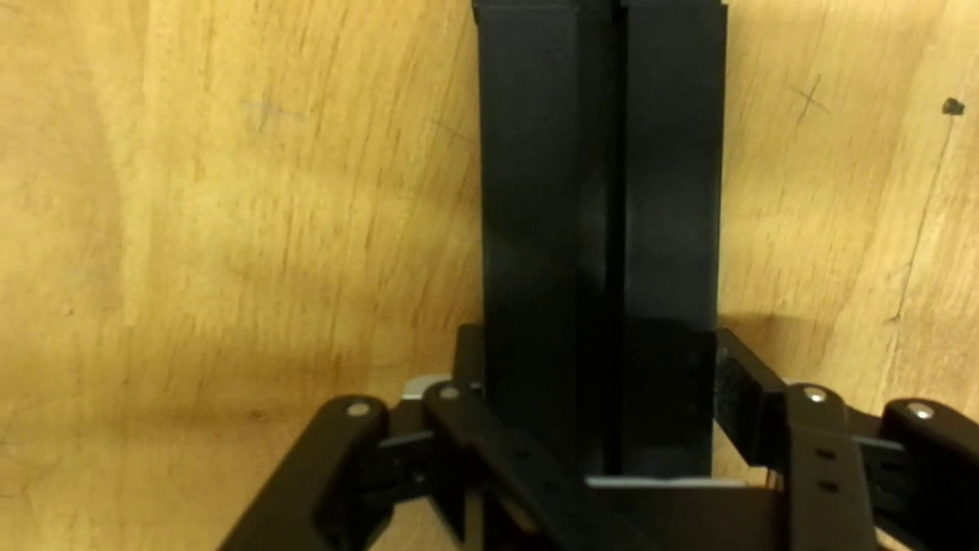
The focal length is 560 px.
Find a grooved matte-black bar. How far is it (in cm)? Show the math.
Pixel: (674, 29)
Endpoints: (624, 238), (717, 239)
Span in pixels = sqrt((717 - 624)^2 + (239 - 238)^2) = 93 px
Physical span: about 2.4 cm
Distance from the camera = focal length * physical span / span in pixels = 560 * 2.4 / 93 = 14.5 cm
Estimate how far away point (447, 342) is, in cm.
16.9
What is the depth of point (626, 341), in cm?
14.7
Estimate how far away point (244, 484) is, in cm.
17.5
